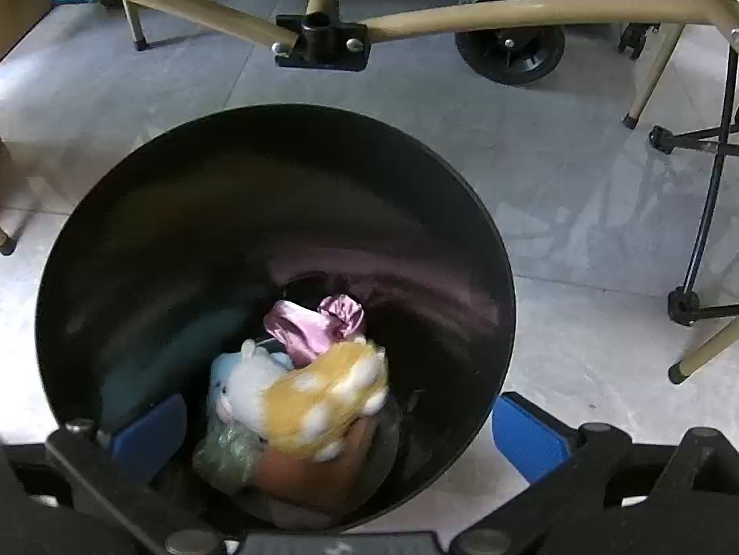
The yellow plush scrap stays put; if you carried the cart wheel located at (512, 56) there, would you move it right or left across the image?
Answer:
left
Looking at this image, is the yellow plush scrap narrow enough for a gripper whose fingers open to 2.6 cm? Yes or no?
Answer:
no
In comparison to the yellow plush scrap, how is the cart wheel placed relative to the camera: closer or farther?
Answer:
farther
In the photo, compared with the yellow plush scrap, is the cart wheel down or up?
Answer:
up
